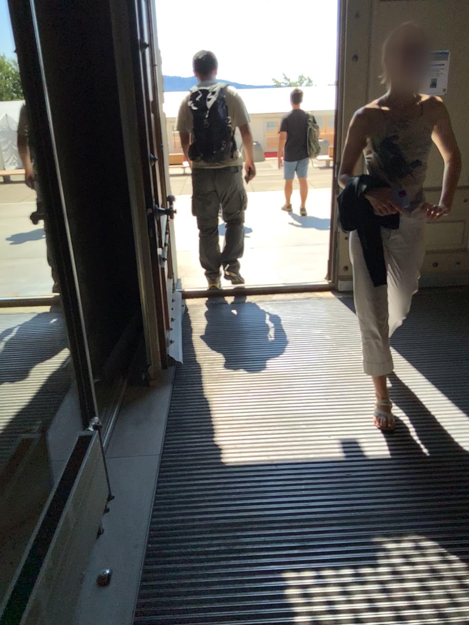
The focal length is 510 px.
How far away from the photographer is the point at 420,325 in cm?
355

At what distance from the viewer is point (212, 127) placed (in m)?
3.66

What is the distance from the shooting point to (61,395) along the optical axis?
285 centimetres

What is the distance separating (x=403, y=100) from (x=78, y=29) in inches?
89.0

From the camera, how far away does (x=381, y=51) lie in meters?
2.20

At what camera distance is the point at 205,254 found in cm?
427

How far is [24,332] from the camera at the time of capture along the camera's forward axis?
9.34ft

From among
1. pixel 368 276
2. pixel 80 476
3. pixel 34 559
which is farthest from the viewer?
pixel 368 276

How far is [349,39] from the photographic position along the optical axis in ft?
12.2

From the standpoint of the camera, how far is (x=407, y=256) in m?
2.41

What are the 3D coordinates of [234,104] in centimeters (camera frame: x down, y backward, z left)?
(-149, -382, -1)

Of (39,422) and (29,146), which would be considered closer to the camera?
(29,146)

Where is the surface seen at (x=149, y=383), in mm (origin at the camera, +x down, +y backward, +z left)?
(457, -3025, 497)

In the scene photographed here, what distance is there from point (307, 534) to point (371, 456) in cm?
55

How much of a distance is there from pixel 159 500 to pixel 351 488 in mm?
777

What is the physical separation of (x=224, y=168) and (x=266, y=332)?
1311 mm

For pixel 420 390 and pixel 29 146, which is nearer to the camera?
pixel 29 146

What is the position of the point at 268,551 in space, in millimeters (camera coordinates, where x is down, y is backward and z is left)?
(859, -1794, -123)

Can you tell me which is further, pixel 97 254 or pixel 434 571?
pixel 97 254

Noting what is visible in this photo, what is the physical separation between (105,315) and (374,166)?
1.97 m

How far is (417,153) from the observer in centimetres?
228

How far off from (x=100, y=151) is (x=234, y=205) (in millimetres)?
1120

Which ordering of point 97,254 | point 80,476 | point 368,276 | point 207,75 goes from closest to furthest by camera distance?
1. point 80,476
2. point 368,276
3. point 97,254
4. point 207,75
